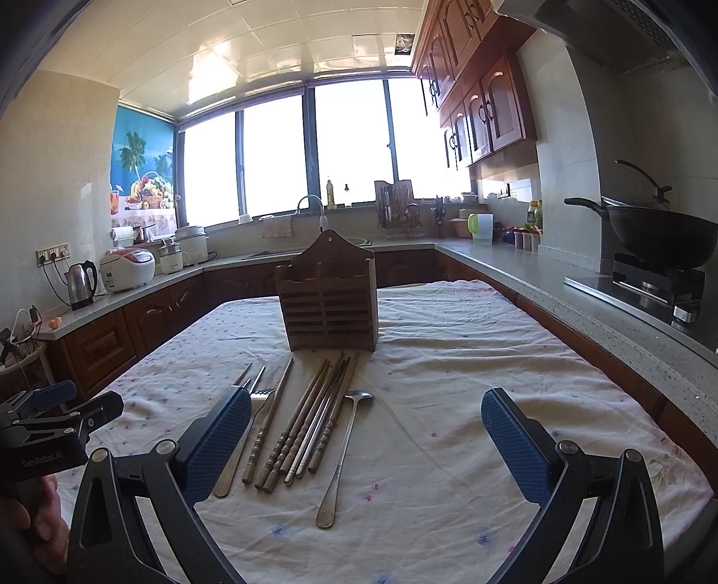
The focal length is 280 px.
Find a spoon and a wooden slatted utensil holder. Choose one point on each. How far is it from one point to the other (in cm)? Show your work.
Spoon: at (325, 515), depth ≈ 15.9 cm
Wooden slatted utensil holder: at (327, 286), depth ≈ 40.1 cm
Offset in the image plane ≈ 18.4 cm
Depth offset = 40.1 - 15.9 = 24.2 cm
Distance = sqrt(offset in the image plane^2 + depth offset^2) = sqrt(18.4^2 + 24.2^2) = 30.4 cm
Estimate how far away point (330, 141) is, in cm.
197.0
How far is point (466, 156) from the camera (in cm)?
141.9
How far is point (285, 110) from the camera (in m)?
1.882
